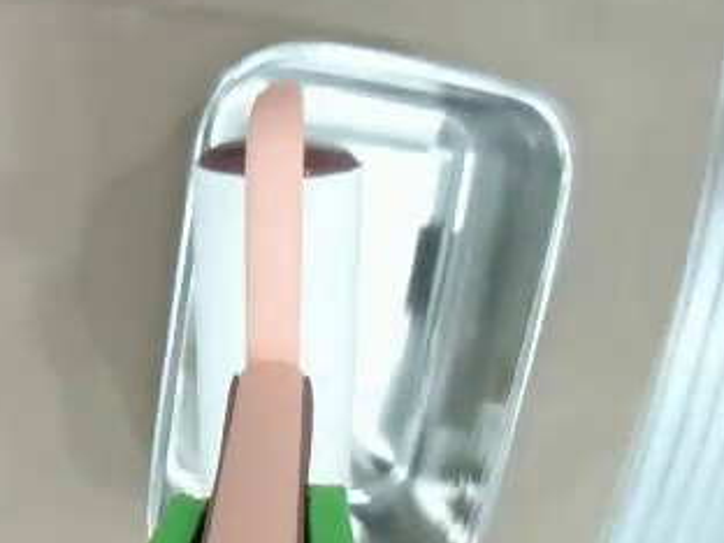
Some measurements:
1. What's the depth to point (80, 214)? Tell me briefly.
284 mm or so.
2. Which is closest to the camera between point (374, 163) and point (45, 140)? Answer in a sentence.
Point (45, 140) sits closer.
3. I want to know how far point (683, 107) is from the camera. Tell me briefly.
Roughly 362 mm.
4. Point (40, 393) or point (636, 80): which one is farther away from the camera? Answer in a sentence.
Point (636, 80) is more distant.
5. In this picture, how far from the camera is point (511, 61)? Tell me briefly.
Approximately 327 mm.
